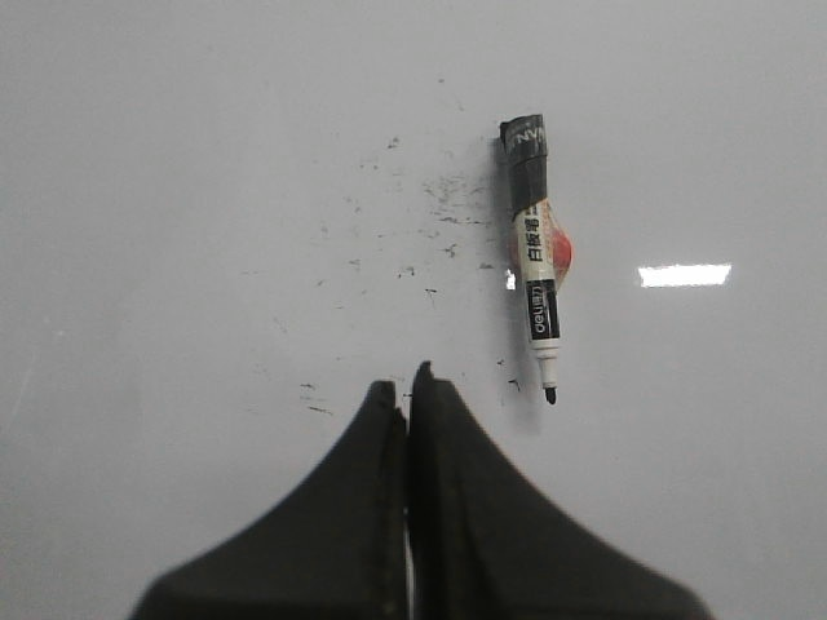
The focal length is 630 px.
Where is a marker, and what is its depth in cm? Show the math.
Pixel: (521, 134)
Endpoints: (518, 262), (552, 258)
Apparent span = √((552 - 518)² + (262 - 258)²) = 34 px
Physical span ≈ 1.6 cm
Depth = focal length × physical span / apparent span = 630 × 1.6 / 34 = 29.6 cm
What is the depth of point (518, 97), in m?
0.331
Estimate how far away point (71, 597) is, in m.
0.329
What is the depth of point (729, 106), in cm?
32.2
